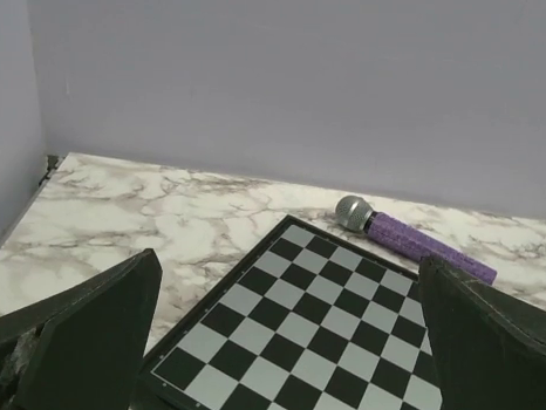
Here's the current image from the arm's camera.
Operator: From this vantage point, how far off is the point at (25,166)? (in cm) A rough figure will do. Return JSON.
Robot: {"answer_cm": 66}
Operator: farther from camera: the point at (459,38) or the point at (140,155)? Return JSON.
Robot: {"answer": "point at (140,155)"}
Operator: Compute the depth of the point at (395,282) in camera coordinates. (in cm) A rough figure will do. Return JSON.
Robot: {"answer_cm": 57}
